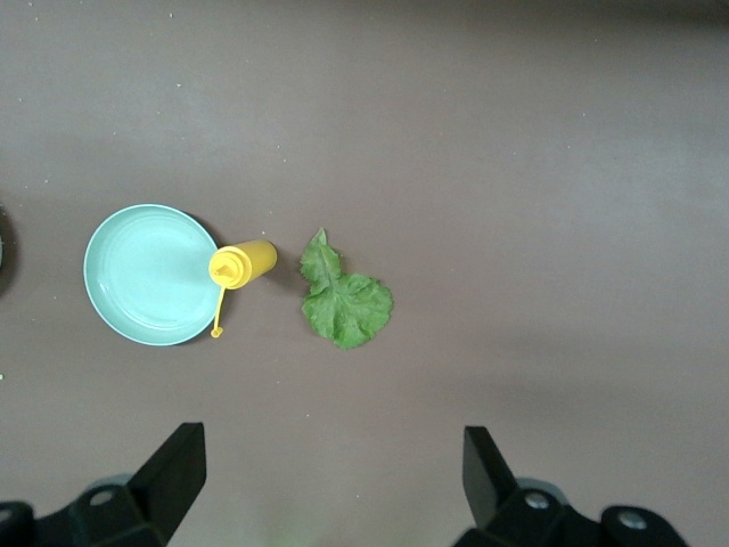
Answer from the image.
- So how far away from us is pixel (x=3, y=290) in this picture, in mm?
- 644 millimeters, roughly.
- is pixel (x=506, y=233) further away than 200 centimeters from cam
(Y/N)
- N
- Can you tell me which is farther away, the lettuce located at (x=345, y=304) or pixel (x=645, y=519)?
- Probably the lettuce located at (x=345, y=304).
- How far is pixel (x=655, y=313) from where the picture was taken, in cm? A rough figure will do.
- Somewhere near 62 centimeters.
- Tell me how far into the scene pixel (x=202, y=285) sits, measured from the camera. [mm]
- Roughly 626 millimeters from the viewpoint.
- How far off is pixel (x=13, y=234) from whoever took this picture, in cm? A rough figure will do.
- About 63 centimeters.
